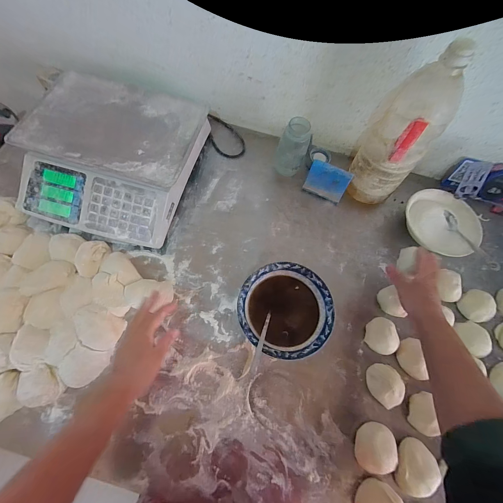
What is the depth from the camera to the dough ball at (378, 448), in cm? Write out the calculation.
Edge pixels: (376, 421), (376, 475)
True size across the view ≈ 9.0 cm
Size in the image = 475 − 421 = 54 px
Focal length ≈ 260 px
Depth = focal length × true size / size in the image = 260 × 9.0 / 54 = 43.3 cm
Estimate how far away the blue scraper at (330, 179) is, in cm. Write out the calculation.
Edge pixels: (307, 172), (346, 189)
True size across the view ≈ 10.1 cm
Size in the image = √((346 − 307)² + (189 − 172)²) = 43 px
Depth = focal length × true size / size in the image = 260 × 10.1 / 43 = 61.1 cm
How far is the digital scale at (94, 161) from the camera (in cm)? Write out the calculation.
Edge pixels: (10, 130), (186, 186)
True size across the view ≈ 40.5 cm
Size in the image = √((186 − 10)² + (186 − 130)²) = 185 px
Depth = focal length × true size / size in the image = 260 × 40.5 / 185 = 56.9 cm
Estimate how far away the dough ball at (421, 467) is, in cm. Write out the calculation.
Edge pixels: (415, 438), (415, 498)
True size across the view ≈ 10.0 cm
Size in the image = 498 − 438 = 60 px
Depth = focal length × true size / size in the image = 260 × 10.0 / 60 = 43.3 cm
